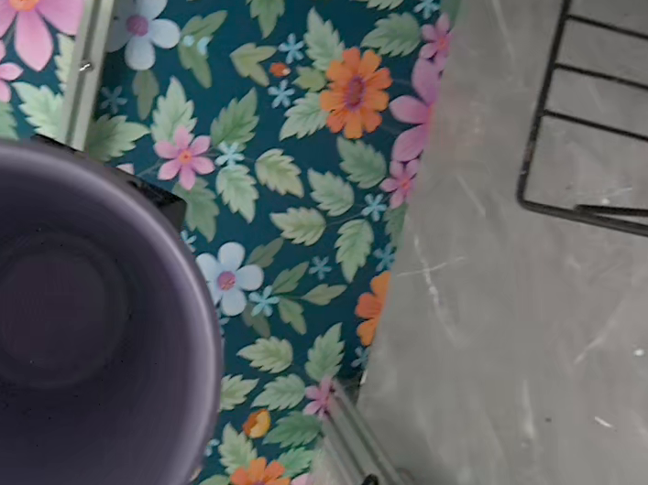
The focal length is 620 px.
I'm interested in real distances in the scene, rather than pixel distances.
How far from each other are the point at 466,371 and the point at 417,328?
0.323ft

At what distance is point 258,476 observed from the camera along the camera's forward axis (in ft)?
2.806

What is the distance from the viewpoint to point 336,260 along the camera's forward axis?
0.816m

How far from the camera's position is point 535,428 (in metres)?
0.476

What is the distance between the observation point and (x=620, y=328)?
1.377 feet

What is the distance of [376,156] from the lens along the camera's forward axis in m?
0.798

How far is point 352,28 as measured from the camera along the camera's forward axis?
0.752 m

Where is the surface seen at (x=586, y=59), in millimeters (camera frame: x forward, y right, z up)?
(490, 211, 139)

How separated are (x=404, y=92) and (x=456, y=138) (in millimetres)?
161

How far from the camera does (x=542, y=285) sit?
496 mm

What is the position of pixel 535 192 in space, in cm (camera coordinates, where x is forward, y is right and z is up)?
(52.1, 18.0, 4.1)

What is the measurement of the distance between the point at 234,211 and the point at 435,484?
0.371 m

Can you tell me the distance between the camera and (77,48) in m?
0.643

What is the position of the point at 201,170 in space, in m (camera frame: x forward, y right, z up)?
(0.739, -0.146, 0.084)

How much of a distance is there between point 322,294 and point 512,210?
13.18 inches

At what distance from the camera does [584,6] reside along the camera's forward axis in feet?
1.649

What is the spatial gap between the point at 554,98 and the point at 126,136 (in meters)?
0.460

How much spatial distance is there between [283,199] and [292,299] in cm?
12.6
